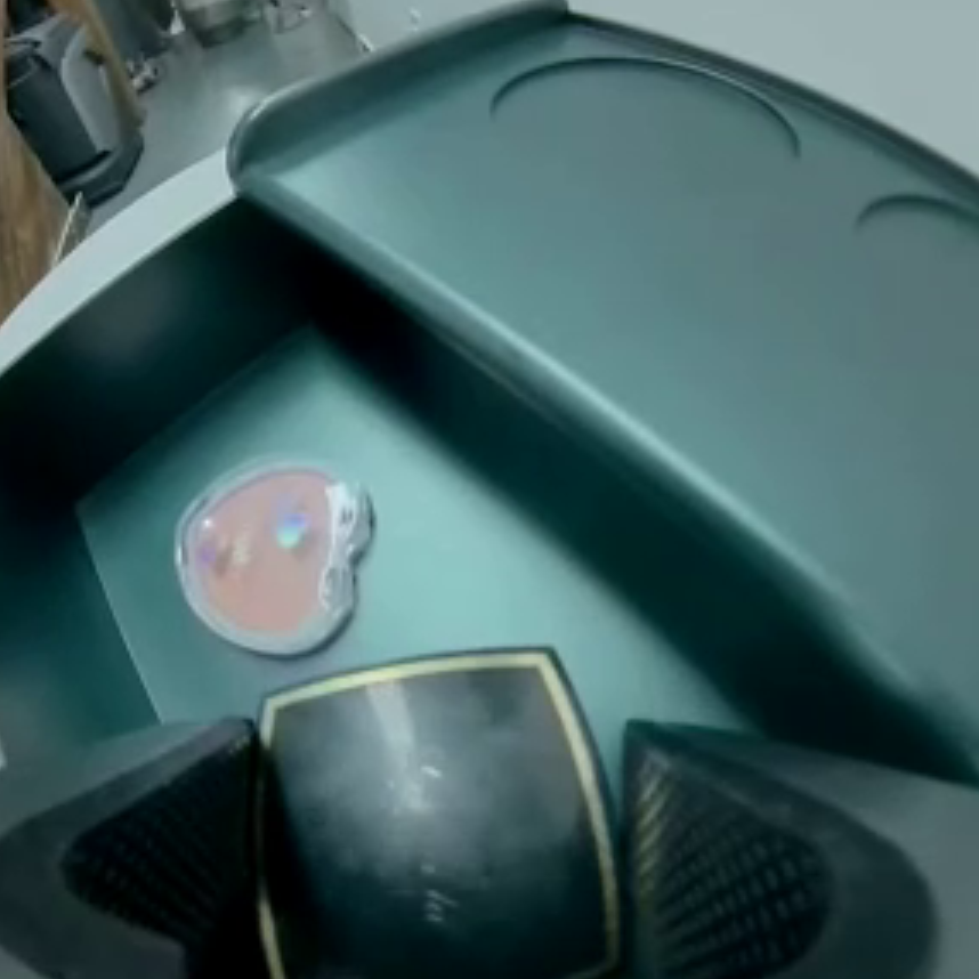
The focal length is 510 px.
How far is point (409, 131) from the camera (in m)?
0.118
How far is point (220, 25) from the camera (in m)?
2.648
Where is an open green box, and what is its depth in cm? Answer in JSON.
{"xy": [8, 525], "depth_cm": 11.7}
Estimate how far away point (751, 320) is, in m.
0.077
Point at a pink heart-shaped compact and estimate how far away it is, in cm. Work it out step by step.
Position in the image: (261, 556)
Edges: (243, 649), (292, 464)
Apparent size = √((292 − 243)² + (649 − 464)²) = 191 px
Real size ≈ 5.1 cm
Distance = focal length × real size ÷ apparent size = 510 × 5.1 ÷ 191 = 13.6 cm
